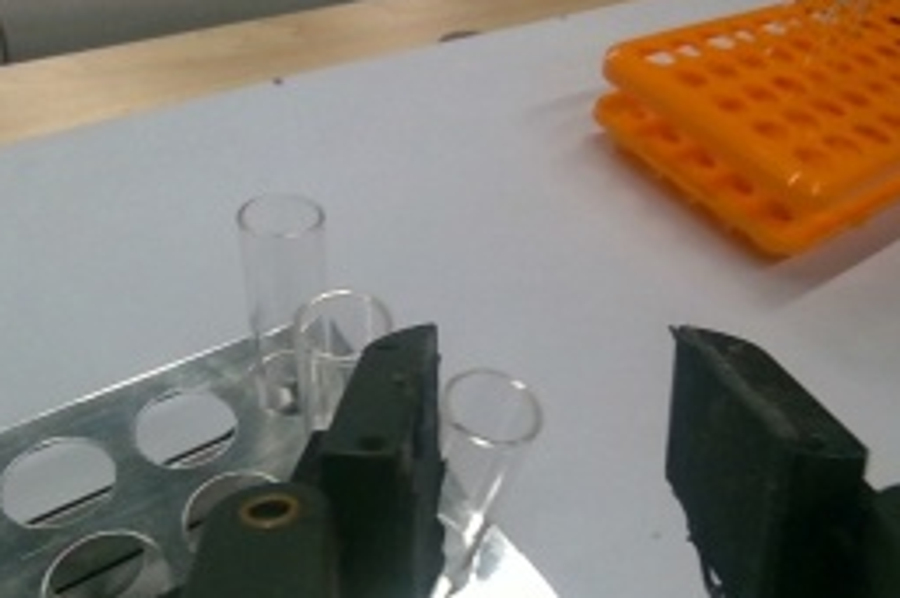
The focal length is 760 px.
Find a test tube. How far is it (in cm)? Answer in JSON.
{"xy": [281, 218], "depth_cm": 13.4}
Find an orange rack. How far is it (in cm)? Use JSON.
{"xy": [796, 106], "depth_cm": 33.3}
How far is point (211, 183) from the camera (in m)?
0.314
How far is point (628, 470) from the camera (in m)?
0.249
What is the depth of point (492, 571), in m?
0.137
